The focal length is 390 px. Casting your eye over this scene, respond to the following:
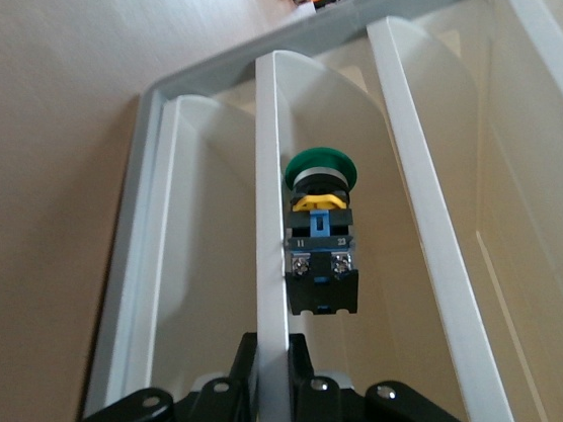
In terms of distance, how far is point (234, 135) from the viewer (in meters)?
0.258

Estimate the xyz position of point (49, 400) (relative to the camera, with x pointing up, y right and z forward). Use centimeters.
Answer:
(-7.0, -8.6, 15.0)

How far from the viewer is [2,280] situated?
0.144 metres

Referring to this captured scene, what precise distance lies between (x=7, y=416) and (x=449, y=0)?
0.856 feet

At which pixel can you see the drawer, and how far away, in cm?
(273,194), 17.4 cm

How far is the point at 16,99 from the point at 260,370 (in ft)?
0.484

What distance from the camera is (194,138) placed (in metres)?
0.245

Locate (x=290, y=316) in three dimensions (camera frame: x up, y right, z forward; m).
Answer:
(-0.042, 0.004, 0.157)

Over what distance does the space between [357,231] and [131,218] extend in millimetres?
234

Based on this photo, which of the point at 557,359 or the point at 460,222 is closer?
the point at 557,359

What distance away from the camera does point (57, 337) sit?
0.520 feet

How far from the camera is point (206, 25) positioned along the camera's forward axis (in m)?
0.368

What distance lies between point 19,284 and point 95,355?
4.5 centimetres

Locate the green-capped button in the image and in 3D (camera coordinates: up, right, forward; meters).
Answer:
(319, 239), at (-0.011, 0.015, 0.152)

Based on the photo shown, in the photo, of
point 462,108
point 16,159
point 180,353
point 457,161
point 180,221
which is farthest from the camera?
point 457,161

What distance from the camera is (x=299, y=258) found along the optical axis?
0.151m

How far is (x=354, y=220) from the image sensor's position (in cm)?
36.0

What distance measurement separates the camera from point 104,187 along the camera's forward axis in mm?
201

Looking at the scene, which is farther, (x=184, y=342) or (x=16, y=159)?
(x=184, y=342)
